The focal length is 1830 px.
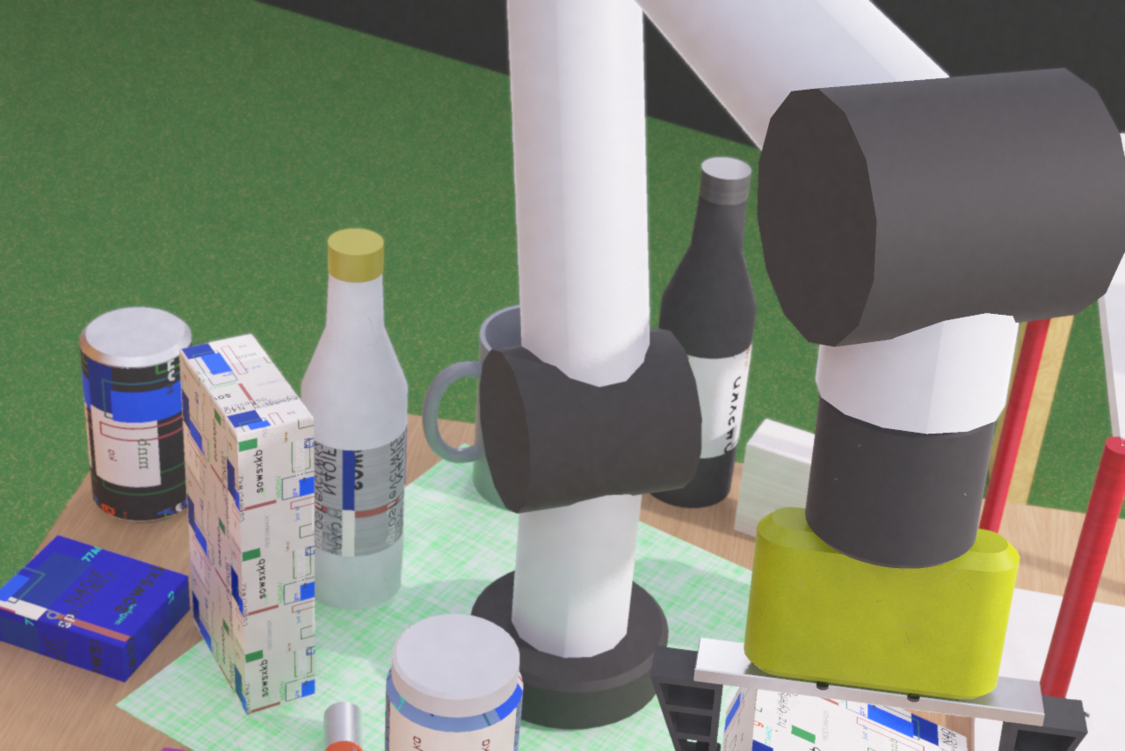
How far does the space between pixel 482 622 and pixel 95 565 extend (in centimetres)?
28.9

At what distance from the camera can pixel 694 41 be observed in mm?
703

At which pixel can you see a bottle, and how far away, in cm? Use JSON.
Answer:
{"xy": [714, 324], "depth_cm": 111.8}

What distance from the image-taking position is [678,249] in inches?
133.63

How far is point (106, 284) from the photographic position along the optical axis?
10.316 ft

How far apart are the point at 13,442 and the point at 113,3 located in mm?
1782

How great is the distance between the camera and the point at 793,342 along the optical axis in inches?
123.51

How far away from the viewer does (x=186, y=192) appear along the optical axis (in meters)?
3.45

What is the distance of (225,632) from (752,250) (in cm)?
249.8

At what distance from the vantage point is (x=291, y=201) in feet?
11.31

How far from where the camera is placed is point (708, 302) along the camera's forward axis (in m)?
1.11

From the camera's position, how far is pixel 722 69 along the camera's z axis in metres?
0.68

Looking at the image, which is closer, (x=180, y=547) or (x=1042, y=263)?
(x=1042, y=263)

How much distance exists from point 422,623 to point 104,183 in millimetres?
2741

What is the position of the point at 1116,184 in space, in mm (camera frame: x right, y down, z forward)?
(179, -62, 591)

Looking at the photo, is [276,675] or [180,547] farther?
[180,547]

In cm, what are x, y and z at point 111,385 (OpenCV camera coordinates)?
(-26.7, 0.6, 108.1)

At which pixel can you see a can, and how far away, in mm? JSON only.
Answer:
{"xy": [135, 412], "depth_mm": 1090}

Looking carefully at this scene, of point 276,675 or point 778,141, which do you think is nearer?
point 778,141
